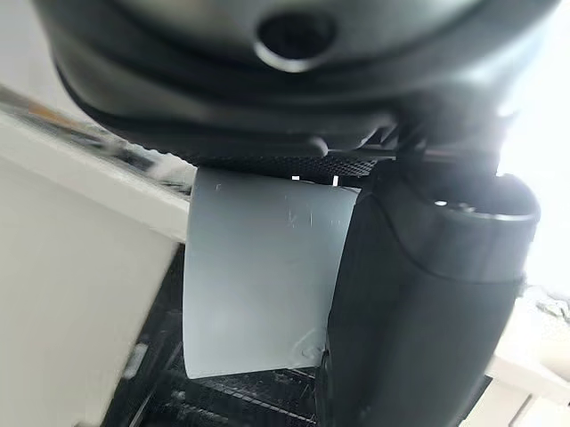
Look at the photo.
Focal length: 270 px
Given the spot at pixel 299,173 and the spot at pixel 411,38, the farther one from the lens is the spot at pixel 299,173.
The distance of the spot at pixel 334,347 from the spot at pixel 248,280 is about 0.035 metres.
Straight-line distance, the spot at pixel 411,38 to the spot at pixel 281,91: 0.023 metres.
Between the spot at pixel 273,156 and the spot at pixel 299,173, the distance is 0.025 metres.
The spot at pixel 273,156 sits 0.070 metres from the camera.
